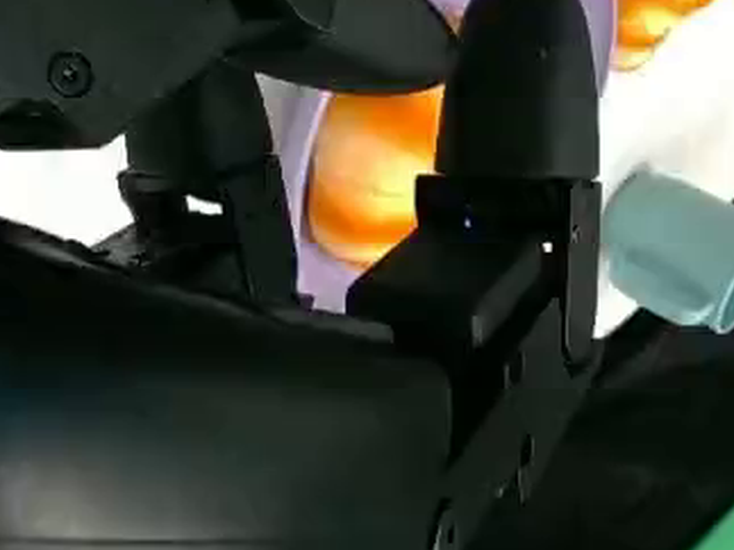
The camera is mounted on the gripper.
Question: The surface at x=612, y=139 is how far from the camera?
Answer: 51.9 centimeters.

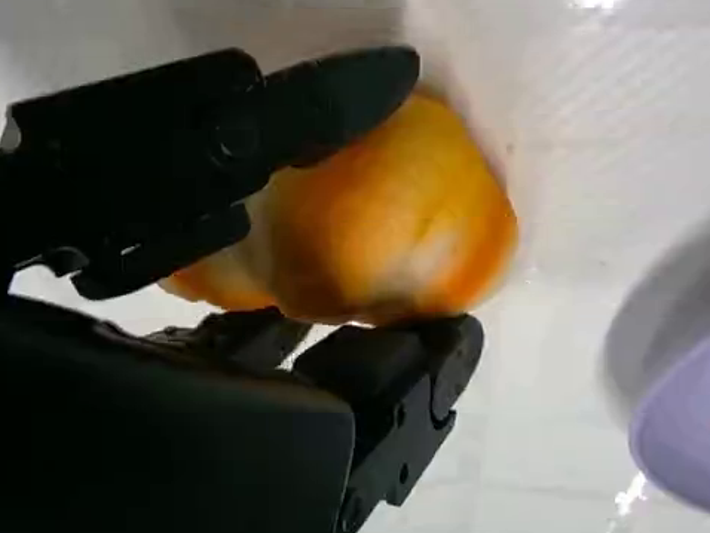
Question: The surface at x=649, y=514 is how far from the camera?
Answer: 31.0 centimeters.

